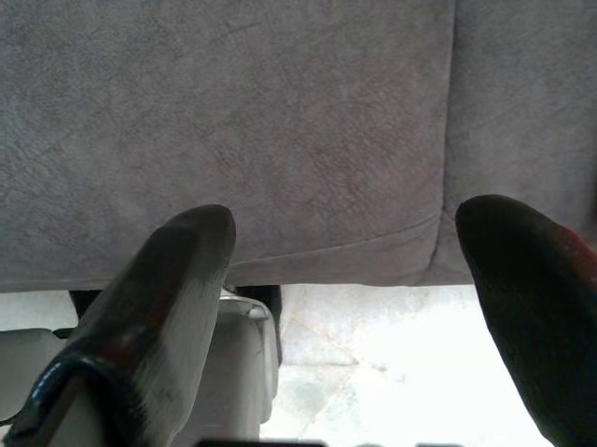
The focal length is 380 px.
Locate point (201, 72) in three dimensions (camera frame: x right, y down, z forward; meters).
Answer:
(-0.051, -0.075, 0.201)

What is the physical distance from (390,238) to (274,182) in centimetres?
9.0

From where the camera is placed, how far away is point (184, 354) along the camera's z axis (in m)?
0.063

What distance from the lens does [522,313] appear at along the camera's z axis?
72 millimetres

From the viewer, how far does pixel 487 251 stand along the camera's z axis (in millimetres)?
84

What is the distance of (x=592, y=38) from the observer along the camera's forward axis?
21.1cm

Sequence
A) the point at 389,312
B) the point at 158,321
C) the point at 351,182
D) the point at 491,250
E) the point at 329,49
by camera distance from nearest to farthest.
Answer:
the point at 158,321 < the point at 491,250 < the point at 329,49 < the point at 351,182 < the point at 389,312

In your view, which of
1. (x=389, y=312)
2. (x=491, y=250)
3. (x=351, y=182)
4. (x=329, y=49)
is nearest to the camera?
(x=491, y=250)

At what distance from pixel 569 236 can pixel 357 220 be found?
0.184 meters

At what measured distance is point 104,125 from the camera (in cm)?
20.5

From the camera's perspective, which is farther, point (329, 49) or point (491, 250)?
point (329, 49)

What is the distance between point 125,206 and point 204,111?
0.078 m

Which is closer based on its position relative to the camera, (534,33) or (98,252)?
(534,33)

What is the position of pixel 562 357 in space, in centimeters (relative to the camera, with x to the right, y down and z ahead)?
(4.4, 2.4, 6.2)

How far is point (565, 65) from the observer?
21.5 cm

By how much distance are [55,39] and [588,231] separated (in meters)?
0.342

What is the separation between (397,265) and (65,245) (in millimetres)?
225

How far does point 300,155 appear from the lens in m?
0.223

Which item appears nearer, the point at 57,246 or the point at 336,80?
the point at 336,80

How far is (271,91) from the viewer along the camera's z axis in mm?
208

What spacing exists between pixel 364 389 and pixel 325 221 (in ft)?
1.675

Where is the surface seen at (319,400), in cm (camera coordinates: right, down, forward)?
(3.9, 32.4, 64.6)

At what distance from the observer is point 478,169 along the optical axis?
0.786 feet
